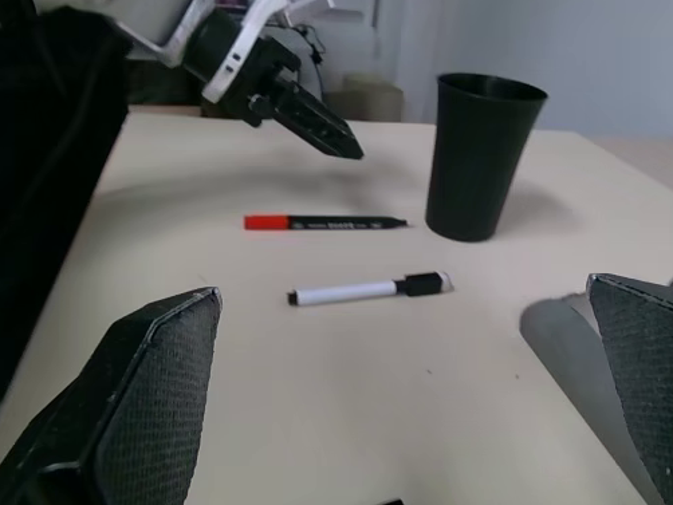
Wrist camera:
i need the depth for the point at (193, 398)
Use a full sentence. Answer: The point at (193, 398) sits 84 mm from the camera.
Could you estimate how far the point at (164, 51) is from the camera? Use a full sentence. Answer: The point at (164, 51) is at a depth of 376 mm.
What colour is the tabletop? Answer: Off-white
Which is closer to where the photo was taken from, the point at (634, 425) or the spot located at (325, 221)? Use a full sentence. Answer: In the comparison between the point at (634, 425) and the spot located at (325, 221), the closer to the camera is the point at (634, 425).
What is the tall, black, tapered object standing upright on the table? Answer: A black cup
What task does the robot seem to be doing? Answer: It seems to be getting ready to pick up the pens on the table, perhaps to put them in the cup.
